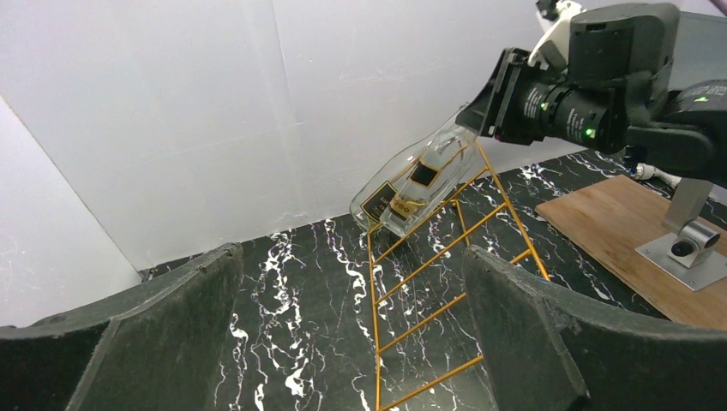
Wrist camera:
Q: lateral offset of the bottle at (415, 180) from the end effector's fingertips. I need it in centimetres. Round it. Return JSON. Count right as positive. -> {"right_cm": 9}
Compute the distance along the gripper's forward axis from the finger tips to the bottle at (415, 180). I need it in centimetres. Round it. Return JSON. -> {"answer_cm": 31}
